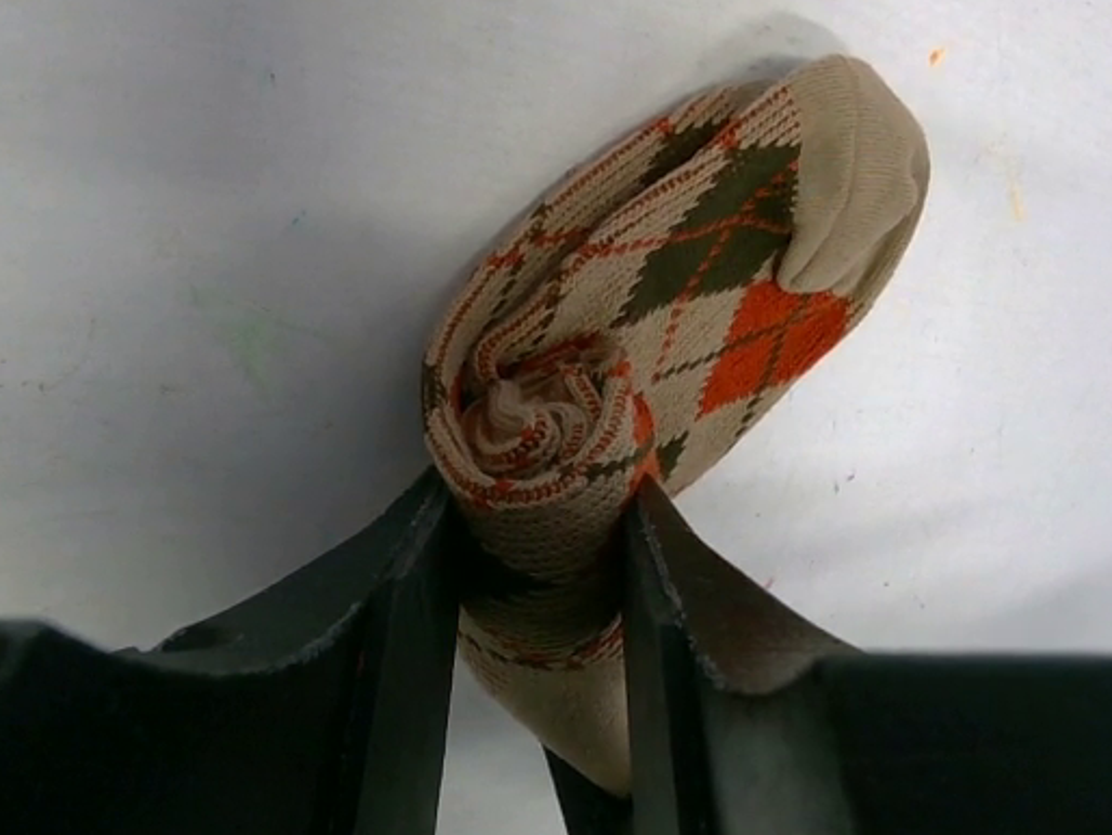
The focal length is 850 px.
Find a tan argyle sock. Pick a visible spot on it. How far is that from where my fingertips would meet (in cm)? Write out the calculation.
Where the fingertips would meet: pixel (545, 485), depth ≈ 14.9 cm
Tan argyle sock: pixel (691, 271), depth ≈ 15.7 cm
Ahead = object depth − fingertip depth = 15.7 − 14.9 = 0.8 cm
Right of the fingertips ≈ 2.7 cm
Down from the fingertips ≈ -3.9 cm
Straight-line distance = √(ahead² + right² + down²) = √(0.8² + 2.7² + (-3.9)²) = 4.8 cm
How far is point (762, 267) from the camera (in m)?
0.17
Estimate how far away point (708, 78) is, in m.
0.16
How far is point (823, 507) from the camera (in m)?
0.25
